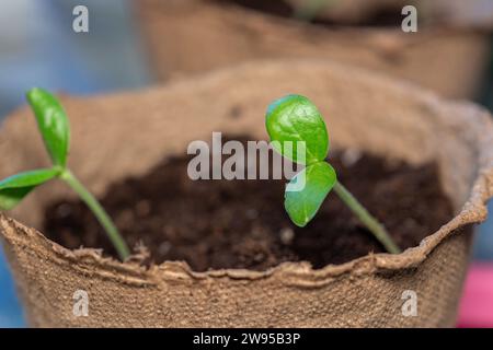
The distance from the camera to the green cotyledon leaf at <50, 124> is 9.5 inches.
